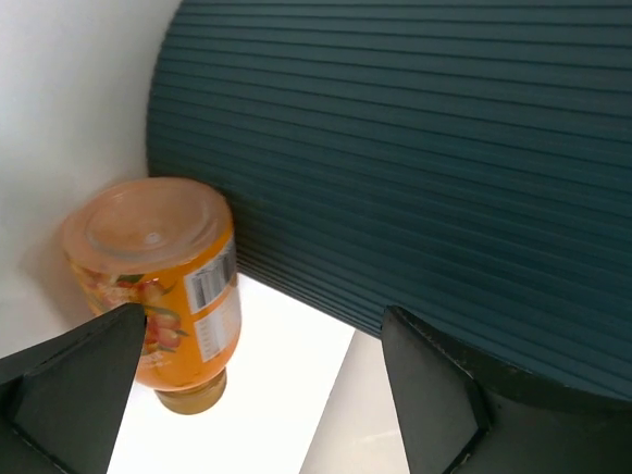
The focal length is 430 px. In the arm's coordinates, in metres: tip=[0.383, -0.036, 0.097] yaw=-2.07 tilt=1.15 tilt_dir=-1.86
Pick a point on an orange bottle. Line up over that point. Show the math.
Orange bottle: pixel (149, 244)
Going straight down, the gripper lands at: (213, 297)
Offset right in the image ≈ -0.007 m
Offset up in the image ≈ 0.023 m
Image right, in the arm's axes = (cos(yaw), sin(yaw)) = (cos(-2.07), sin(-2.07)) = (-0.479, -0.878)
Image up, in the arm's axes = (-sin(yaw), cos(yaw)) = (0.878, -0.479)
Move = offset right × image right + offset up × image up = -0.007 × (-0.479, -0.878) + 0.023 × (0.878, -0.479) = (0.024, -0.005) m
Goal = tip + move = (0.383, -0.036) + (0.024, -0.005) = (0.407, -0.041) m
Length of the move = √(0.024² + (-0.005)²) = 0.025 m
Lined up before moving (within 0.02 m)? 0.025 ≥ 0.02, so no
